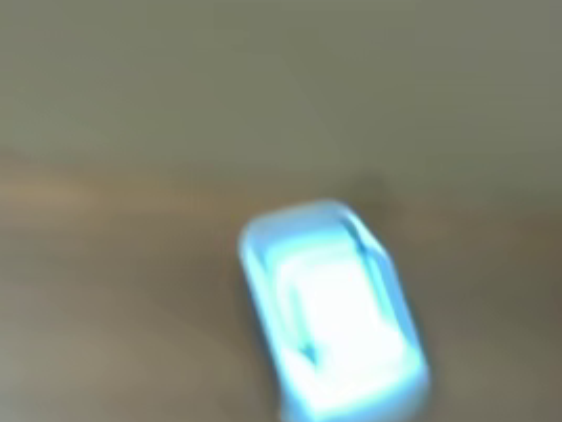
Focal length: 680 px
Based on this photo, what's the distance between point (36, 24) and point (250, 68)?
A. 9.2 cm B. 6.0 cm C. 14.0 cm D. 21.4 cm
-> C.
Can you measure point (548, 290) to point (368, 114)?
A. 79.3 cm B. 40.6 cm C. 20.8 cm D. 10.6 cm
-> C.
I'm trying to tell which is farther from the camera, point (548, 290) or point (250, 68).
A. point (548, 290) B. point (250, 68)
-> A.
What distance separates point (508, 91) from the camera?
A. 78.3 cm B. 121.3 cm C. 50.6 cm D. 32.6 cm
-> C.
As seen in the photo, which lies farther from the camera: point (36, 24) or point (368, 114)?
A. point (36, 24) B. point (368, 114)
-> B.
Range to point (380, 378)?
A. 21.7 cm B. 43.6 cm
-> B.
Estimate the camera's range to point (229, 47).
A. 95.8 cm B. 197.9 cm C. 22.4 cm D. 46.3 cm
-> D.
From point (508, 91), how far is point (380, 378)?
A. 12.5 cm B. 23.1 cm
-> B.
